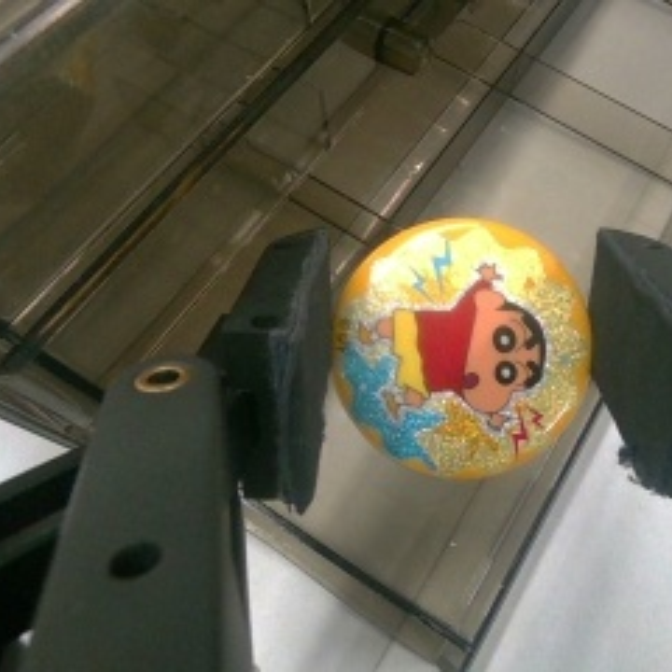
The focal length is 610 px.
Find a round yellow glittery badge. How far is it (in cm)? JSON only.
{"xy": [460, 315], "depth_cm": 9.0}
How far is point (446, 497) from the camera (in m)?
0.150
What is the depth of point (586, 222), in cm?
18.3
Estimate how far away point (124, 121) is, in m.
0.087
